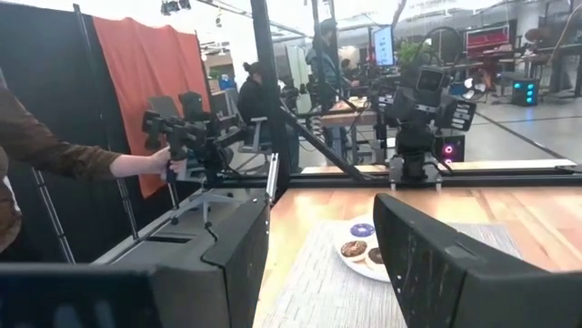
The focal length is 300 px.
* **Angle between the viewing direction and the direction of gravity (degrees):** 71
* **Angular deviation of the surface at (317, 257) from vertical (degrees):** 88
